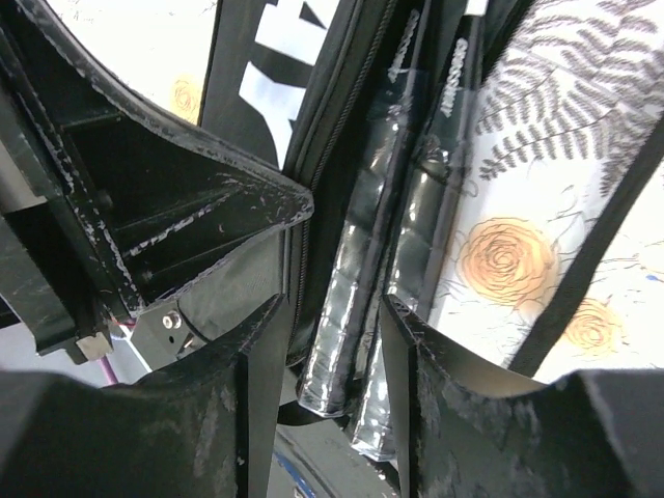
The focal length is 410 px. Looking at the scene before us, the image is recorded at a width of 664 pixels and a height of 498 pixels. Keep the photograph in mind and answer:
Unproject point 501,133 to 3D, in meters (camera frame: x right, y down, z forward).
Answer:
(0.068, -0.050, 0.167)

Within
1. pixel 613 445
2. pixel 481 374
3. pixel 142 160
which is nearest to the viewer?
pixel 613 445

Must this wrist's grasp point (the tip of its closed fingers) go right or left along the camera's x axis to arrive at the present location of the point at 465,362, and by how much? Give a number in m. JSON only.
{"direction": "right", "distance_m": 0.029}

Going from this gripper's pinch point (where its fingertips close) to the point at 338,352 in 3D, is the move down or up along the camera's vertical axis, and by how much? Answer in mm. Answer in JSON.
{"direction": "down", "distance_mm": 29}

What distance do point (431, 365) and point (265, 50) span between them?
16.7 cm

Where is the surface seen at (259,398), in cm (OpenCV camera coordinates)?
(-1.9, 3.6, 10.1)

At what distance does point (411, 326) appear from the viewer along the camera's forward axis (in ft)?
0.360

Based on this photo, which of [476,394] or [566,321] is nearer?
[476,394]

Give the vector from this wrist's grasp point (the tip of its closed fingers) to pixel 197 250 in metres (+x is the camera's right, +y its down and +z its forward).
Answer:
(-0.047, -0.020, -0.005)

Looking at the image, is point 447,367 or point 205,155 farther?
point 205,155

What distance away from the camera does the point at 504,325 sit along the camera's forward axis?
0.596 feet

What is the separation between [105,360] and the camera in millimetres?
368

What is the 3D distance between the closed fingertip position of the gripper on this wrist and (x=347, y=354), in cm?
5.9

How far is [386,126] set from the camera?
16.8cm

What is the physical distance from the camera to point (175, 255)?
13.9 centimetres

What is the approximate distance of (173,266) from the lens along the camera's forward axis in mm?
140

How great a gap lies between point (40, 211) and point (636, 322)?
20.3 centimetres

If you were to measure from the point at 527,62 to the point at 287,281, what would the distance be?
0.134m

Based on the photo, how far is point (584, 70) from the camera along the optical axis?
0.148m

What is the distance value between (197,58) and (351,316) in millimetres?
184

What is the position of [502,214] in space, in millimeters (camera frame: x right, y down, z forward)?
(71, -17, 173)

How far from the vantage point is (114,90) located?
3.96 inches

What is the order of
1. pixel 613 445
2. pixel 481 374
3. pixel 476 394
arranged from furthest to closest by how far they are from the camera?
pixel 481 374 > pixel 476 394 > pixel 613 445

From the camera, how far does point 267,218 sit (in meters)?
0.157

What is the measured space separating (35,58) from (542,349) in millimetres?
198

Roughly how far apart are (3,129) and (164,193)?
43mm

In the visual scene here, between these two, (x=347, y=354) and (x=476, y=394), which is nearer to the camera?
(x=476, y=394)
